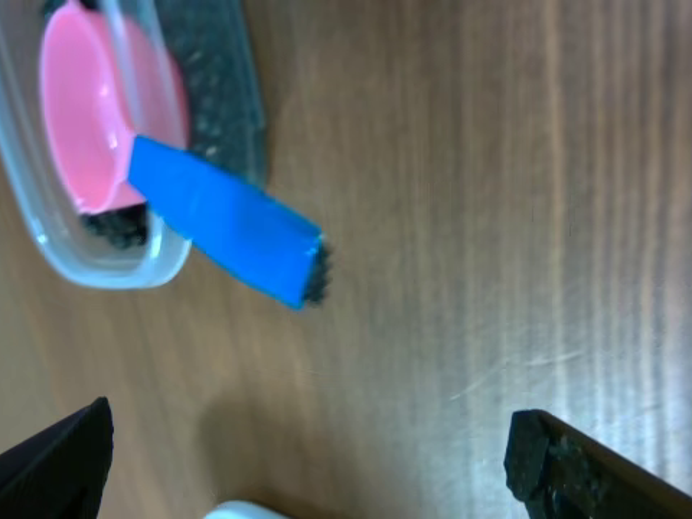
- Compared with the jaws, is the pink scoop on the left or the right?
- Left.
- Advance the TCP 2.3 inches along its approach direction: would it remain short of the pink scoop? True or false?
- True.
